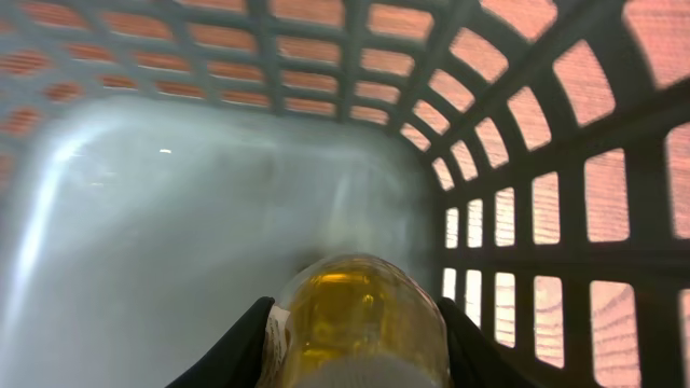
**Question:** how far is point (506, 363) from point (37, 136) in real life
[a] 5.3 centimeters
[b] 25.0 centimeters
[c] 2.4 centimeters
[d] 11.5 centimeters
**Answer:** [b]

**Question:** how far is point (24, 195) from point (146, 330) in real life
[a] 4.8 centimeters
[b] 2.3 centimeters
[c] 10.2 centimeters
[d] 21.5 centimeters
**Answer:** [c]

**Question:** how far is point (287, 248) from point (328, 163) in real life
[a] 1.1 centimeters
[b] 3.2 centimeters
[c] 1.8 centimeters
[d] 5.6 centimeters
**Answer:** [d]

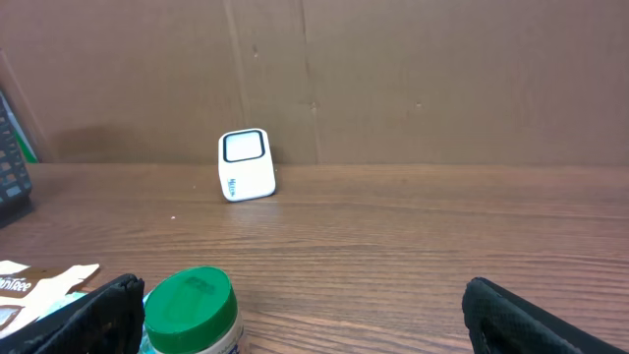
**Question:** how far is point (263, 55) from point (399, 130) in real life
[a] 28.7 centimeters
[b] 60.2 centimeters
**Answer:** [a]

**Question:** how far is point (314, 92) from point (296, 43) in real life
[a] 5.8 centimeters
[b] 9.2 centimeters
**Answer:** [b]

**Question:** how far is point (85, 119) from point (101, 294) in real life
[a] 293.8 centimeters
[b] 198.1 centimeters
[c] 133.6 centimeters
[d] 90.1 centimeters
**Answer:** [d]

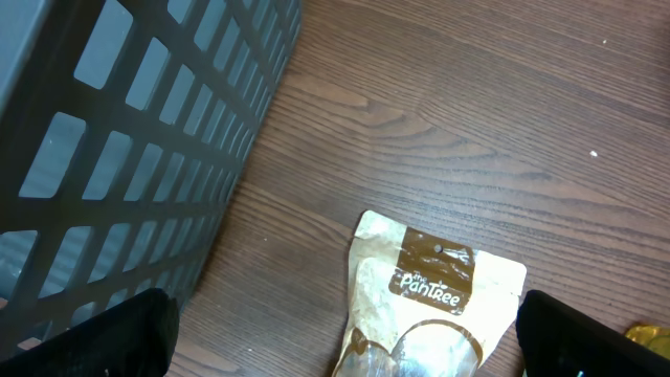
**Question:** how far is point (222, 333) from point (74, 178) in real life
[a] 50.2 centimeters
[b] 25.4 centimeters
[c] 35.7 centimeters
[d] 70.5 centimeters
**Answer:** [b]

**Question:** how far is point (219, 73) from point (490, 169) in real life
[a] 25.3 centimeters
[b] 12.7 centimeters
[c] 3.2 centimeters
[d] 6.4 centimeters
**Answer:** [a]

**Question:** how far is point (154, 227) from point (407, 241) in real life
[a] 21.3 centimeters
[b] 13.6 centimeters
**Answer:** [a]

